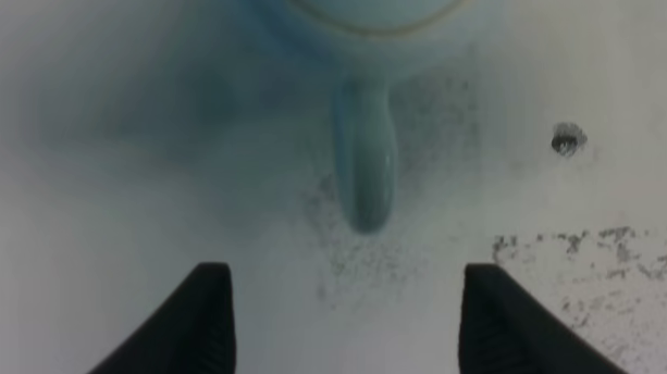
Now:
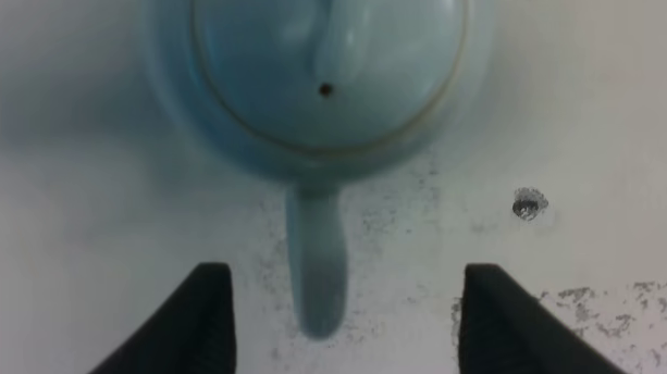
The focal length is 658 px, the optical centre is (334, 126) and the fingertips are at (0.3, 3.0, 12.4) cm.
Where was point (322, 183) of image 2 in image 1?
[369, 71]
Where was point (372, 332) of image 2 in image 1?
[415, 270]
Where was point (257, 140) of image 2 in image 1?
[309, 22]
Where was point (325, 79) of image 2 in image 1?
out of view
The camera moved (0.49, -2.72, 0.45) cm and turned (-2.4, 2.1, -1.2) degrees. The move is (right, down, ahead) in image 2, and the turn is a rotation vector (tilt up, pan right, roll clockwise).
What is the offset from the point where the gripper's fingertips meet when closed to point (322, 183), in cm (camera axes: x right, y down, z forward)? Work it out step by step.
Match in image 1: (369, 71)
Lens distortion: small
Without the rotation = (369, 71) rotated by (2.4, -2.1, 1.2) degrees = (346, 44)
Disparity in y = 44 - 183 = -139 px
Pixels from centre = 44 - 126 = -82 px
Depth = (focal length * move down - pixels from centre * move ahead) / disparity = (658 * (-2.72) - (-82) * 0.45) / (-139) = (-1789.76 - (-36.9)) / (-139) = -1752.86 / (-139) = 12.6 cm
Right of the camera = (x - centre x) * depth / focal length = (322 - 334) * 12.6 / 658 = -0.2 cm
Down from the camera = (y - centre y) * depth / focal length = (183 - 126) * 12.6 / 658 = 1.1 cm
From the fingertips = (right, down, depth) - fingertips = (-0.2, 1.1, 12.6) - (0.3, 3.0, 12.4) = (-0.5, -1.9, 0.2) cm
Between the fingers? maybe
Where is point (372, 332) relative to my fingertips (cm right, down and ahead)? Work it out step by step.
Match in image 1: (415, 270)
Lens distortion: small
Without the rotation = (415, 270) rotated by (2.4, -2.1, 1.2) degrees = (387, 242)
Disparity in y = 242 - 332 = -90 px
Pixels from centre = 242 - 126 = 116 px
Depth = (focal length * move down - pixels from centre * move ahead) / disparity = (658 * (-2.72) - 116 * 0.45) / (-90) = (-1789.76 - 52.2) / (-90) = -1841.96 / (-90) = 20.5 cm
Right of the camera = (x - centre x) * depth / focal length = (372 - 334) * 20.5 / 658 = 1.2 cm
Down from the camera = (y - centre y) * depth / focal length = (332 - 126) * 20.5 / 658 = 6.4 cm
From the fingertips = (right, down, depth) - fingertips = (1.2, 6.4, 20.5) - (0.3, 3.0, 12.4) = (0.9, 3.4, 8.1) cm
Between the fingers? no
